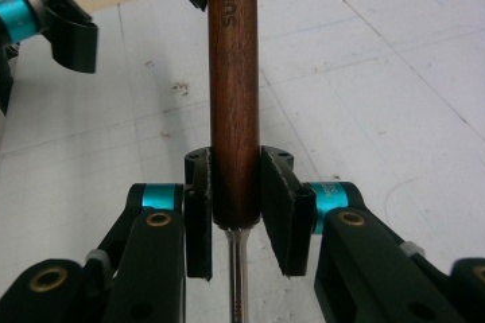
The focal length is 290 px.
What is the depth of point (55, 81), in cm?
30.1
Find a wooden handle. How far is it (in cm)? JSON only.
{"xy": [232, 14], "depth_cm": 9.0}
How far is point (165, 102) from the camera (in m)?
0.268
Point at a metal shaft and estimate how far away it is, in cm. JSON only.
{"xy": [236, 236], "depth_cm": 9.6}
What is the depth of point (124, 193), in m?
0.220
